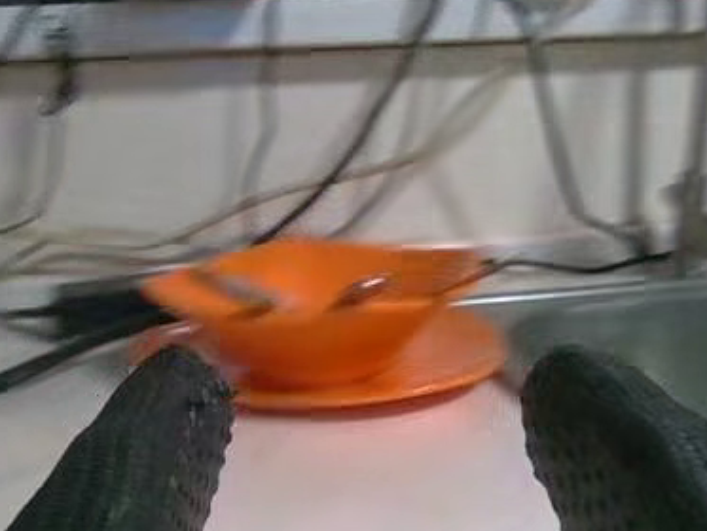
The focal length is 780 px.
Input: Is the spot at pixel (x=126, y=507) farther from the camera than the spot at pixel (x=196, y=162), or is it the other way around?
Output: The spot at pixel (x=196, y=162).
Input: I need to know: is the spot at pixel (x=268, y=418) nearer the camera than the spot at pixel (x=520, y=162) is? True or false?
Output: True.
Input: What is the true 3D distance from the spot at pixel (x=241, y=203) to the spot at pixel (x=298, y=169)?
Output: 5.5cm.
